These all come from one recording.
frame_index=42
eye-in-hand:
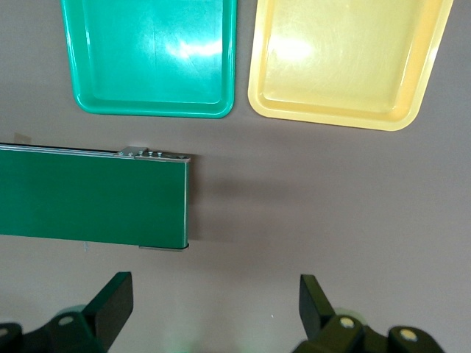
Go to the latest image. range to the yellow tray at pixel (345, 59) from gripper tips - 40.6 centimetres.
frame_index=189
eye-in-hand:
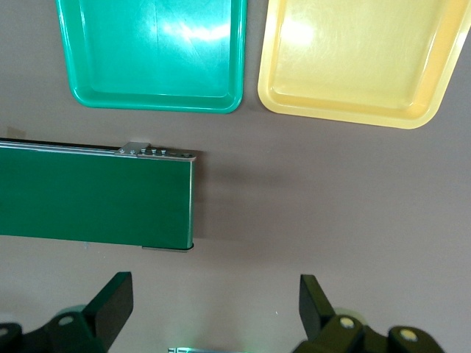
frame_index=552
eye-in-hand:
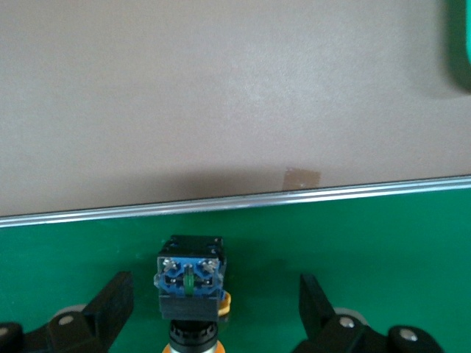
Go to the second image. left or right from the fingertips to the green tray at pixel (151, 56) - Left.
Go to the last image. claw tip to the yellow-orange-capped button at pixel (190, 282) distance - 2.8 centimetres.
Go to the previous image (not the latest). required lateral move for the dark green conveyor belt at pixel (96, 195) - Left.
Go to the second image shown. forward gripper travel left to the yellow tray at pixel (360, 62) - 27.0 centimetres.
